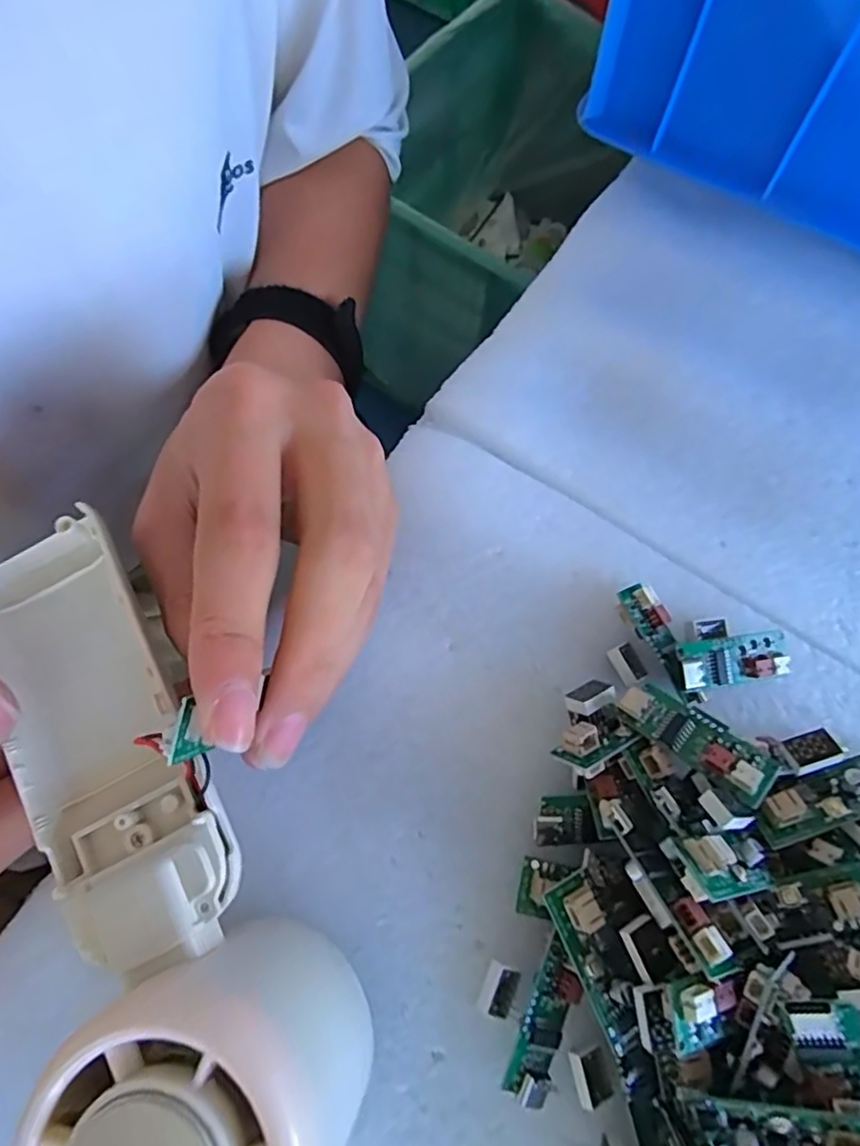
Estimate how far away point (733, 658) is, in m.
0.184
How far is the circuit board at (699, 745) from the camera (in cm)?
16.7
